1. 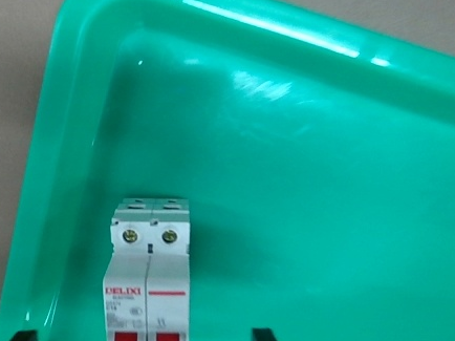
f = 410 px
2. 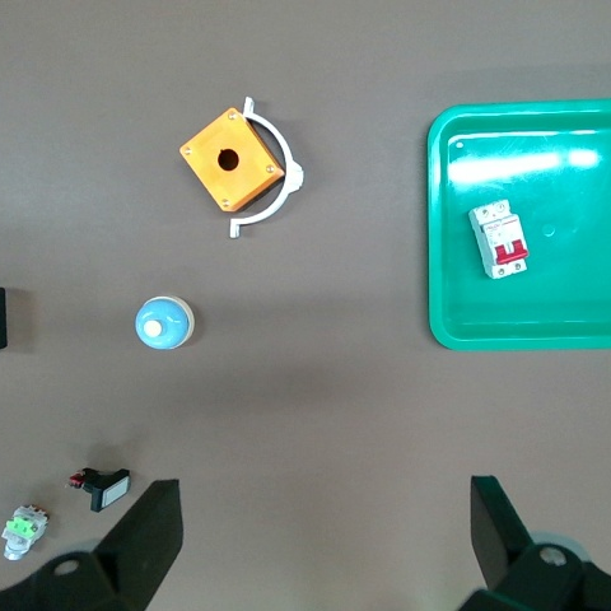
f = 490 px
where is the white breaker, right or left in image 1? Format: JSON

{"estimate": "left"}

